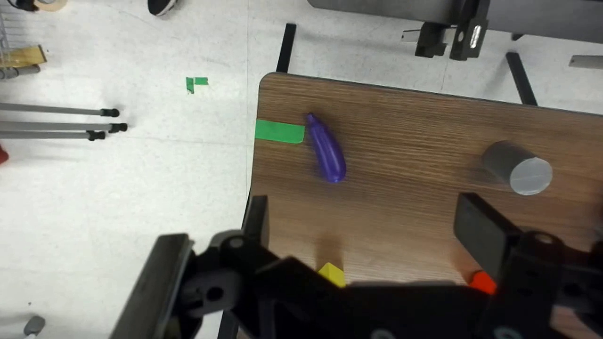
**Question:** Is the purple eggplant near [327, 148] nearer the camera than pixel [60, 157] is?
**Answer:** yes

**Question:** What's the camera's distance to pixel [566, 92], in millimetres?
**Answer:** 1037 millimetres

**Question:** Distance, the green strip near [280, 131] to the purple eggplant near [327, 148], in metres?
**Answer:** 0.068 metres

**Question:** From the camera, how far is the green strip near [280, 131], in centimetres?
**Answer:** 43.0 centimetres

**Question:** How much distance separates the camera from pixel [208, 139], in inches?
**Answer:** 46.3 inches

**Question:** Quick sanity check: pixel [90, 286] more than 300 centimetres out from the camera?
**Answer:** no

